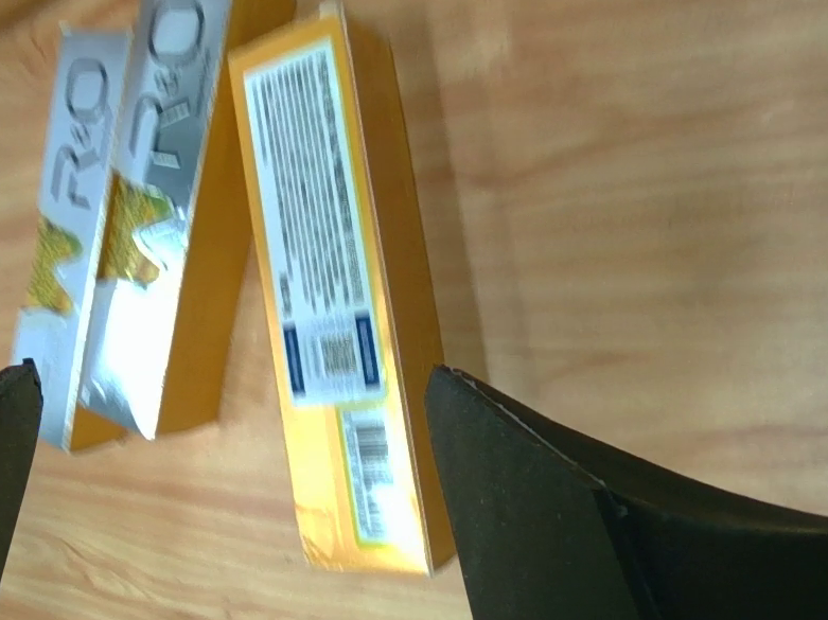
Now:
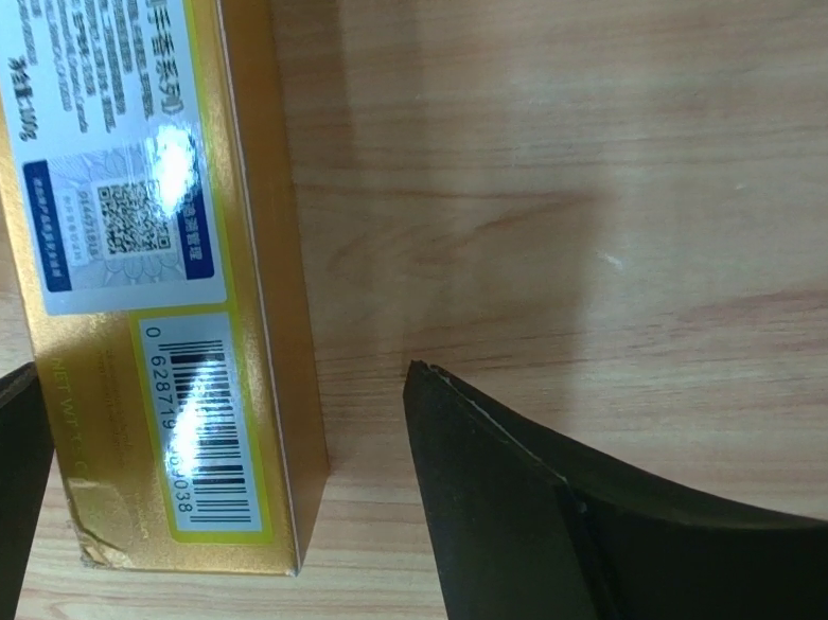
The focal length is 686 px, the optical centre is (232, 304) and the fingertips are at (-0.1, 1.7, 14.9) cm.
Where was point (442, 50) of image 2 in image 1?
[528, 266]
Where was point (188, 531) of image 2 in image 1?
[365, 541]
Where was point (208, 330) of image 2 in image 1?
[377, 418]
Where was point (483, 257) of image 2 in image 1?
[559, 391]
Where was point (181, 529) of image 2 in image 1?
[361, 540]
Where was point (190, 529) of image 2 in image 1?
[366, 540]
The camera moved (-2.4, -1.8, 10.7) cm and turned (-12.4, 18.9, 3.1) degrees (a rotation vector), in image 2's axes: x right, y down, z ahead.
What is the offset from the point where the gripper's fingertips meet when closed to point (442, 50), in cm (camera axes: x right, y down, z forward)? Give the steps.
In image 1: (528, 266)
Lens distortion: small
With the camera's turn undone = (528, 266) rotated by (12.4, -18.9, -3.1) degrees = (284, 111)
Parallax in x = 284 − 442 = -158 px
Pixels from centre = 284 − 232 = 52 px
Depth = (focal length × move right − pixels from centre × move ahead) ÷ parallax = (686 × (-2.4) − 52 × 10.7) ÷ (-158) = (-1646.4 − 556.4) ÷ (-158) = -2202.8 ÷ (-158) = 13.9 cm
Right of the camera = (x − centre x) × depth ÷ focal length = (442 − 232) × 13.9 ÷ 686 = 4.3 cm
Down from the camera = (y − centre y) × depth ÷ focal length = (50 − 304) × 13.9 ÷ 686 = -5.1 cm
From the fingertips = (right, down, depth) − fingertips = (4.3, -5.1, 13.9) − (-0.1, 1.7, 14.9) = (4.4, -6.8, -1.0) cm
If I closed now, would that point be between the fingertips? no
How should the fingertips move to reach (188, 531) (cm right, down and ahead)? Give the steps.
In image 1: (365, 541)
Lens distortion: small
With the camera's turn undone = (365, 541) rotated by (12.4, -18.9, -3.1) degrees = (143, 380)
Parallax in y = 380 − 531 = -151 px
Pixels from centre = 380 − 304 = 76 px
Depth = (focal length × move down − pixels from centre × move ahead) ÷ parallax = (686 × (-1.8) − 76 × 10.7) ÷ (-151) = (-1234.8 − 813.2) ÷ (-151) = -2048 ÷ (-151) = 13.6 cm
Right of the camera = (x − centre x) × depth ÷ focal length = (188 − 232) × 13.6 ÷ 686 = -0.9 cm
Down from the camera = (y − centre y) × depth ÷ focal length = (531 − 304) × 13.6 ÷ 686 = 4.5 cm
From the fingertips = (right, down, depth) − fingertips = (-0.9, 4.5, 13.6) − (-0.1, 1.7, 14.9) = (-0.8, 2.8, -1.3) cm
If I closed now, would that point be between the fingertips? maybe
